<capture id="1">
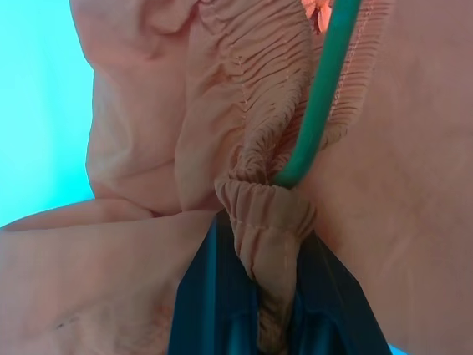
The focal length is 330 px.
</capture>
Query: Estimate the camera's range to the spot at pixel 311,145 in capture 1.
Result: 8.0 cm, roughly.
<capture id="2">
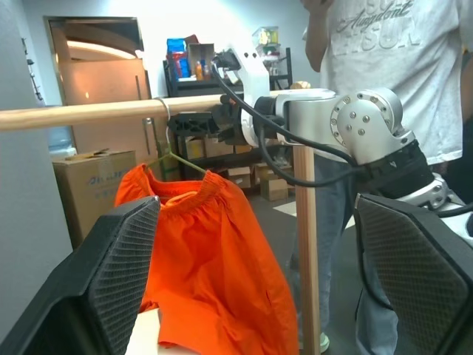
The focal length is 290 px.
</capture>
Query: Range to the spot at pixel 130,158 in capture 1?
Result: I'd estimate 10.8 cm.
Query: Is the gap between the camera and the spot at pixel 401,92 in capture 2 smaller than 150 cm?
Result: Yes.
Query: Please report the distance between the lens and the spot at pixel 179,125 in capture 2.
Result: 40.1 cm or so.
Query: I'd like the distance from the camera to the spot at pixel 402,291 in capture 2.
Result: Maybe 7.9 cm.
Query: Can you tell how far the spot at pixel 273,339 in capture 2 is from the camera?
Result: 37.2 cm.
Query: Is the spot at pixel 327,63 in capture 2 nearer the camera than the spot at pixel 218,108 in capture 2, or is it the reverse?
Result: That's the spot at pixel 218,108 in capture 2.
